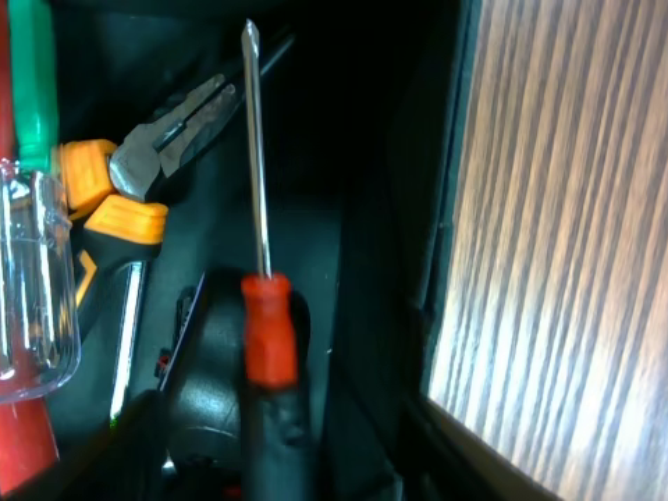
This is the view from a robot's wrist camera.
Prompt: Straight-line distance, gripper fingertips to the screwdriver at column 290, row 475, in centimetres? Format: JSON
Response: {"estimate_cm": 1.8}

